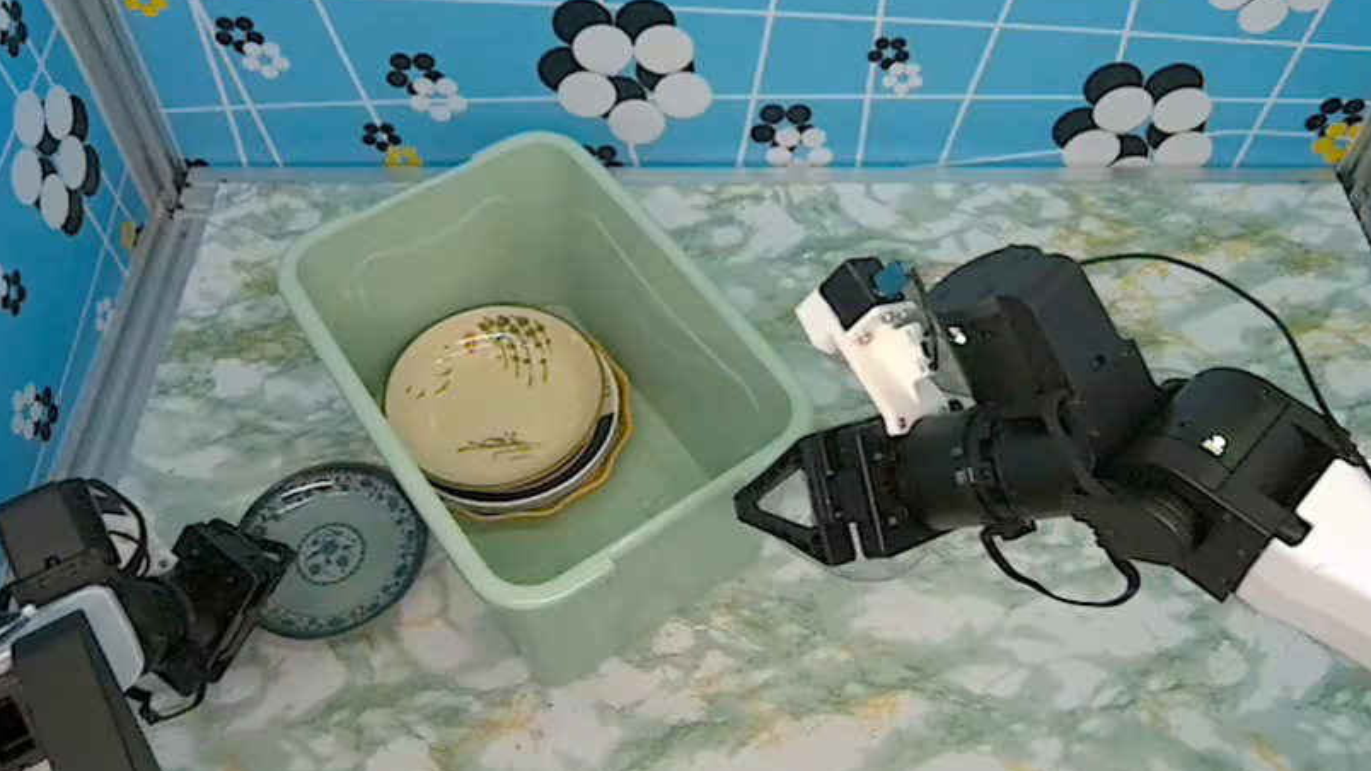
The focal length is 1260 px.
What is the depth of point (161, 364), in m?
1.098
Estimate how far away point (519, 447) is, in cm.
99.5
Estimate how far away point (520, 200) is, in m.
1.003
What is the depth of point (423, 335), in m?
1.034
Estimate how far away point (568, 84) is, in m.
1.193
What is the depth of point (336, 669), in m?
0.921
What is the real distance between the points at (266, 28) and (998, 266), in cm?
81.3
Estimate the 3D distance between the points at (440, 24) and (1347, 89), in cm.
84.9
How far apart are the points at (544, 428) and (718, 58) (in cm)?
40.1
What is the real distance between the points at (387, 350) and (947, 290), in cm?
58.2
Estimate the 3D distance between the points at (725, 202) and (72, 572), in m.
0.671
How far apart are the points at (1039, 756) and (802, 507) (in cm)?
24.9
